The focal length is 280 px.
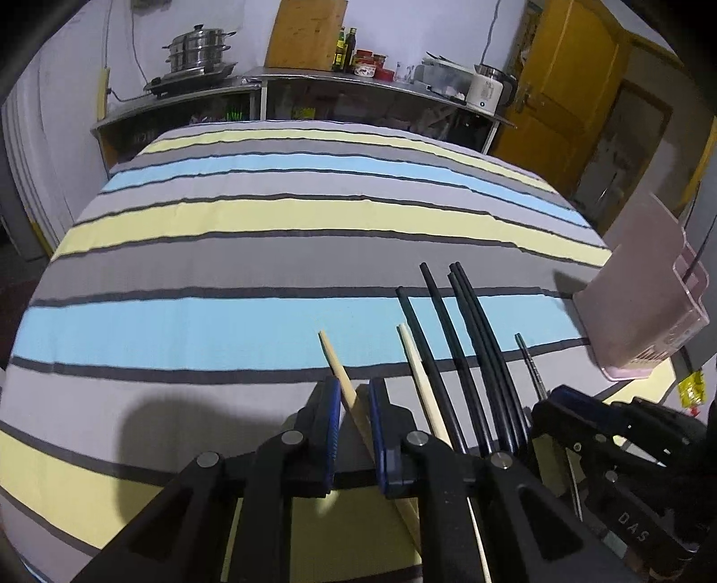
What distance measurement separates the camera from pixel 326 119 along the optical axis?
1.112 meters

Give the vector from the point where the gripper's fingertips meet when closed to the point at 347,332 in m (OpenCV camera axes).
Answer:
(-0.004, -0.025, 0.016)

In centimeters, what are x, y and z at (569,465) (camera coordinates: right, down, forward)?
(13.6, 9.7, 11.4)

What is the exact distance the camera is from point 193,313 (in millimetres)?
135

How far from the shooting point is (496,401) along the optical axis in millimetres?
135

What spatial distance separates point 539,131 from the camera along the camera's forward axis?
1.006 m

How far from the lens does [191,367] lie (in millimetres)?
118

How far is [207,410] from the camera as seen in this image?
109mm

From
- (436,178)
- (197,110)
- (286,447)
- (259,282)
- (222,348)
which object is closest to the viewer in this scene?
(286,447)

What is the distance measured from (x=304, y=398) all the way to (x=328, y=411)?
3.2 centimetres

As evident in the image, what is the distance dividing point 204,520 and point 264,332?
4.08 inches

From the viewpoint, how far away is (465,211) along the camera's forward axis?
0.249 meters

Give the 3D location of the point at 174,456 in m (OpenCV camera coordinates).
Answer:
(-0.082, 0.065, 0.092)

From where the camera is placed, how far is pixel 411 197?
0.795 feet

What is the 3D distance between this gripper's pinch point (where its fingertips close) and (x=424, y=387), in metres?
0.035

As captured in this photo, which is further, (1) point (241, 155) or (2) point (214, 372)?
(1) point (241, 155)

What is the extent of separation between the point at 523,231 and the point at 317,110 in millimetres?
1261

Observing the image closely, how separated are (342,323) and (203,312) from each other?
0.079m

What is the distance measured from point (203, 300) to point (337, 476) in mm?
117

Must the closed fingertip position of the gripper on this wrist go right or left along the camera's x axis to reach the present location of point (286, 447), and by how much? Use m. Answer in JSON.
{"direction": "left", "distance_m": 0.020}

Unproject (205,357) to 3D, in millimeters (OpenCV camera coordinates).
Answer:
(-75, 22, 123)

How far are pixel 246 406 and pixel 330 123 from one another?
41.9 cm

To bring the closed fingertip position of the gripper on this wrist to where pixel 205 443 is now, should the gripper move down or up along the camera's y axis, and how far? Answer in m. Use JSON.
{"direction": "down", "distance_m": 0.023}

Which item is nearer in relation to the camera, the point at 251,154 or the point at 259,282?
the point at 259,282

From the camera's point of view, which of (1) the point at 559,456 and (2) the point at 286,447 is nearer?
(2) the point at 286,447

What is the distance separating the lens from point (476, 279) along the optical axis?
0.190 metres

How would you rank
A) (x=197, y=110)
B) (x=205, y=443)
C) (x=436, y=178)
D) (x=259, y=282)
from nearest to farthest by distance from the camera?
(x=205, y=443) → (x=259, y=282) → (x=436, y=178) → (x=197, y=110)
